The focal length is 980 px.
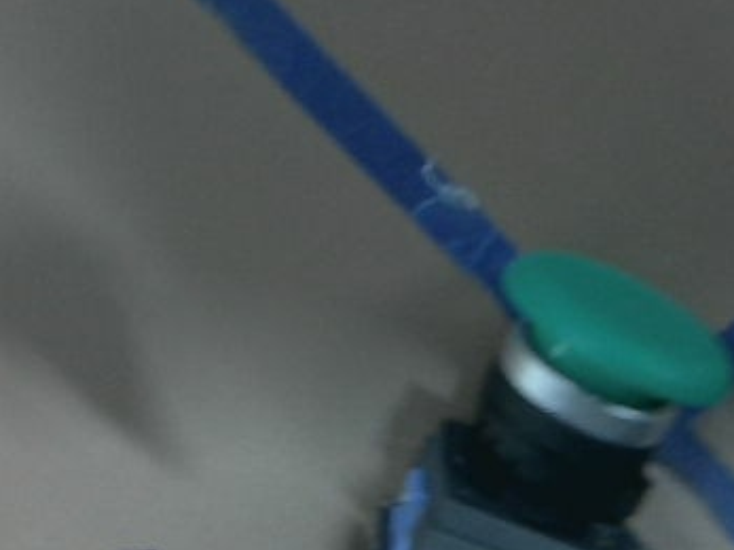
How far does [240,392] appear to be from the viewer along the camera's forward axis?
0.612ft

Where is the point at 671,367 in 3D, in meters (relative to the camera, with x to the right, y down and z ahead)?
(0.044, 0.013, 0.143)

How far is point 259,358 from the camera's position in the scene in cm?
18.4

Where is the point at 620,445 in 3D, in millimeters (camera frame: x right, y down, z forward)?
(39, 26, 152)

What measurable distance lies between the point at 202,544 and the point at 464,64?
10.6 centimetres

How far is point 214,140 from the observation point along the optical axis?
0.566ft

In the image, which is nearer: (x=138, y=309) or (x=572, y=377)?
(x=572, y=377)

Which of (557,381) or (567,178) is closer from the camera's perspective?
(557,381)

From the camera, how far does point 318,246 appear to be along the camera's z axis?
0.18 metres

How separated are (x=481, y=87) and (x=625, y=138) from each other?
0.088 ft

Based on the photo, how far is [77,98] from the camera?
6.75 inches

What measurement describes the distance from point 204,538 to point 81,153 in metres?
0.08

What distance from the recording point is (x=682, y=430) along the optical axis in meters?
0.18

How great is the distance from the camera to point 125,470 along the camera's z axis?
19.2cm

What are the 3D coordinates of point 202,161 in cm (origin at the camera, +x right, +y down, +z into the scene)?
(-2.9, -2.0, 17.4)

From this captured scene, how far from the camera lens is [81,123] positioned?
6.80 inches

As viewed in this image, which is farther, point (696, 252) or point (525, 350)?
point (696, 252)

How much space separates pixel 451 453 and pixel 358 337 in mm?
28

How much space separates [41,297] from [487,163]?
0.09m

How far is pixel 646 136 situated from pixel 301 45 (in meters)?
0.06

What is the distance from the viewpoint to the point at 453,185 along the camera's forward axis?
0.17 meters
